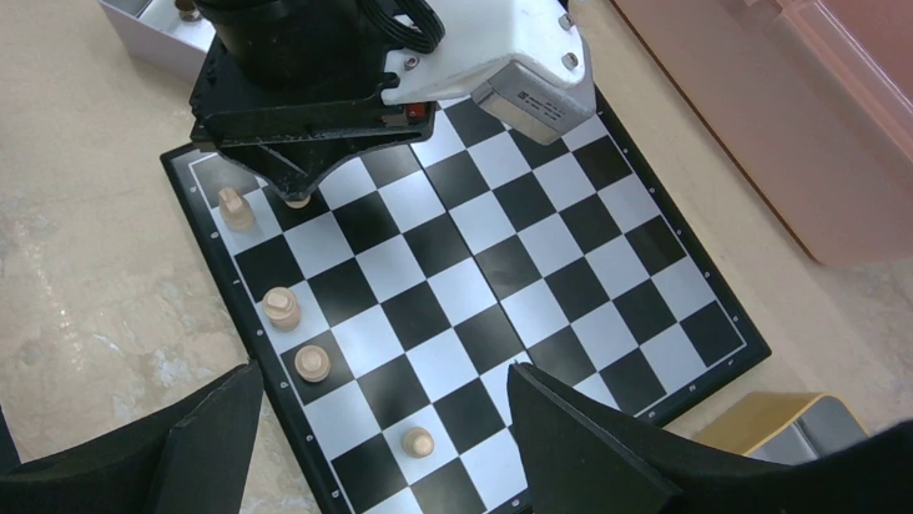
To separate the light tan pawn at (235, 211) from the gripper, is it good advice to move the light tan pawn toward the camera image's right? Answer: No
Would the light tan pawn be right of centre in a horizontally flipped copy of this image? Answer: Yes
